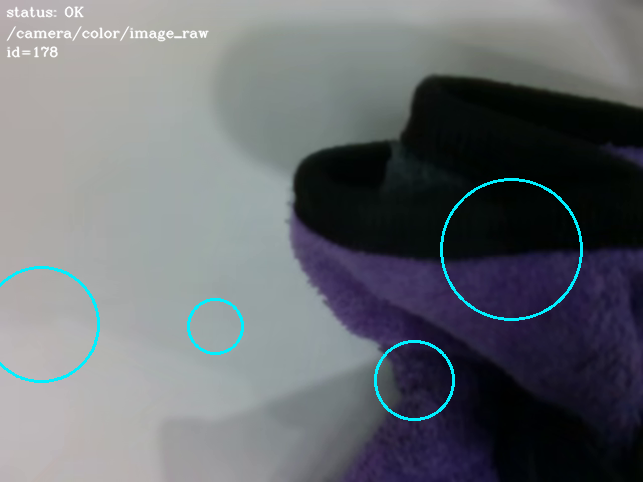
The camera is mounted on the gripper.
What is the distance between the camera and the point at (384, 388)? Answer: 13.7cm or so.
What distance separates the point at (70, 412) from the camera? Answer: 13.7cm or so.
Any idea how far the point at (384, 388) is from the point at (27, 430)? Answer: Best guess: 8.0cm.
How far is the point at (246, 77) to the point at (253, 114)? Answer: I'd say 0.8cm.
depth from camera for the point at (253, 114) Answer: That's 12.9cm.
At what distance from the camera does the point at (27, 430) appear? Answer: Estimated at 13.8cm.
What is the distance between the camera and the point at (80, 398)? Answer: Looks like 13.6cm.
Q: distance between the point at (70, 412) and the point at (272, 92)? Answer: My estimate is 8.3cm.
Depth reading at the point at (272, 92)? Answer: Around 12.9cm.
